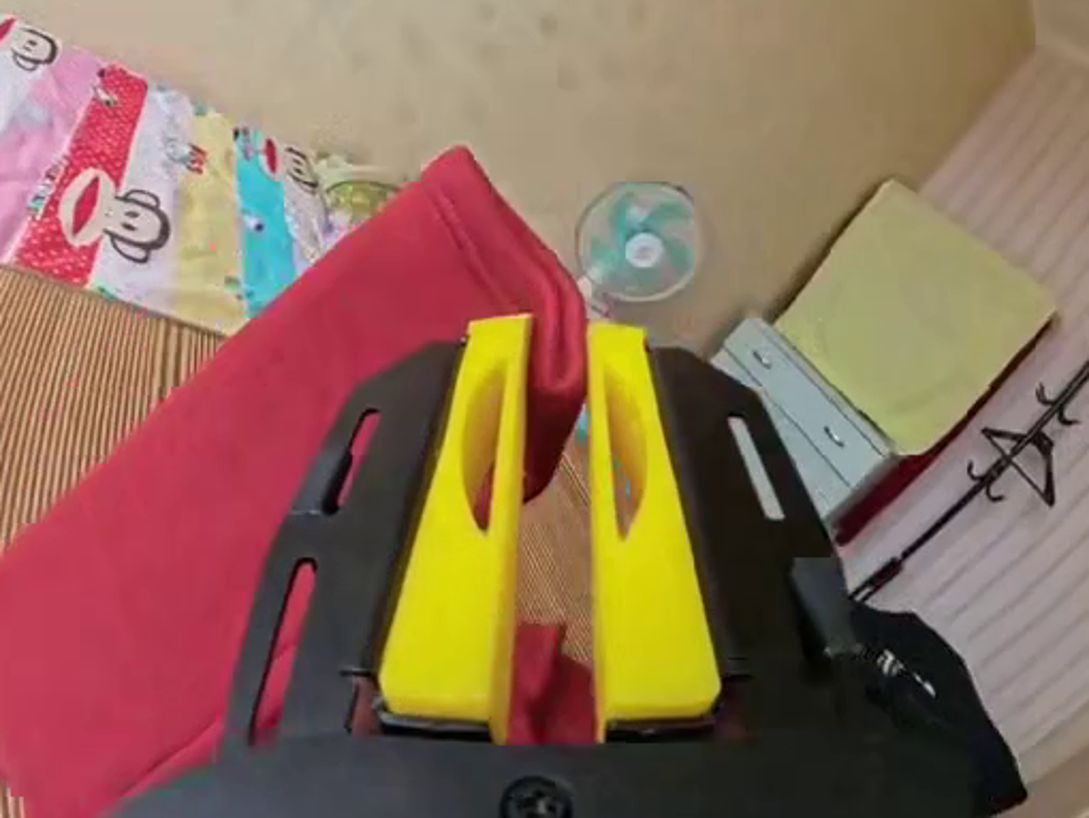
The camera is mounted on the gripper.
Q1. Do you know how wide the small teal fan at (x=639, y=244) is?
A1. 0.40 m

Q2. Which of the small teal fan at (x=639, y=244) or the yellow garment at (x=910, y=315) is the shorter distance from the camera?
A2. The small teal fan

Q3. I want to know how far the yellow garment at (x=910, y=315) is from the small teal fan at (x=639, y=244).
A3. 1.53 m

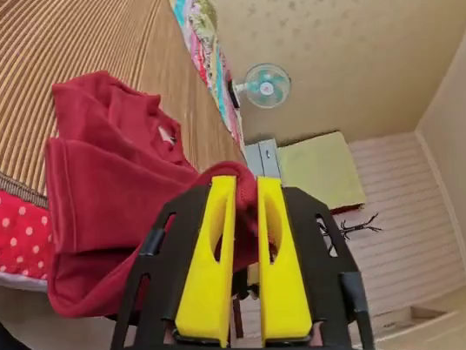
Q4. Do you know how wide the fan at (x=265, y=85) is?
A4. 0.41 m

